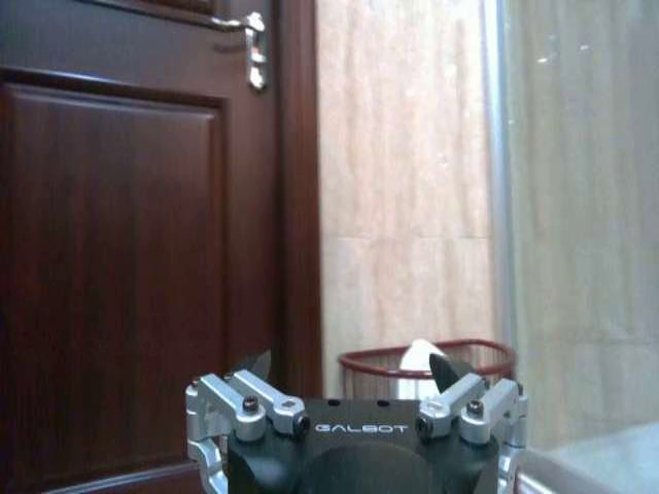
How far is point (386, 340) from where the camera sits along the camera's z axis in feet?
2.520

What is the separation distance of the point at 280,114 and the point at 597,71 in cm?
68.5

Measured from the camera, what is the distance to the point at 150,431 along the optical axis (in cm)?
68.6

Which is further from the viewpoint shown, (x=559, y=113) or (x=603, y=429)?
(x=559, y=113)

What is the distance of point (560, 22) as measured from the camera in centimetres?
77.2

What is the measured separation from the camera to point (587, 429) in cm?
69.3

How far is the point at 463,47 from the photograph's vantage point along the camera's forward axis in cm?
90.5

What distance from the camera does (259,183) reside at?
787 millimetres

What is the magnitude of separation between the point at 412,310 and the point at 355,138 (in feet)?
1.098

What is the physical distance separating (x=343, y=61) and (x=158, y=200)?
48.0cm

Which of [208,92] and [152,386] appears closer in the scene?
[152,386]

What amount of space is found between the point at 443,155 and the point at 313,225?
15.15 inches

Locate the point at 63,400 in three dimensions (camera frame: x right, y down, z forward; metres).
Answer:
(-0.537, 0.223, 0.637)

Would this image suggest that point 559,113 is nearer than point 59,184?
No

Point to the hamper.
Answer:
[428, 368]

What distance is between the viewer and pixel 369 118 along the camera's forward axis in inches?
31.12

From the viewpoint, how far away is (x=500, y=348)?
2.468 ft

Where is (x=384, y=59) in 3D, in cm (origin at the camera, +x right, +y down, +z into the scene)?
(11.6, -35.1, 81.6)
